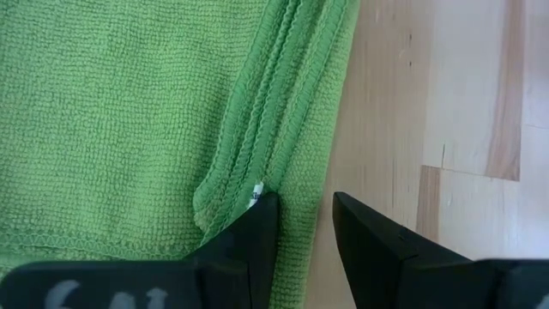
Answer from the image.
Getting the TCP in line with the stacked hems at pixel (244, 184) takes 0.9 inches to the left and 0.3 inches up.
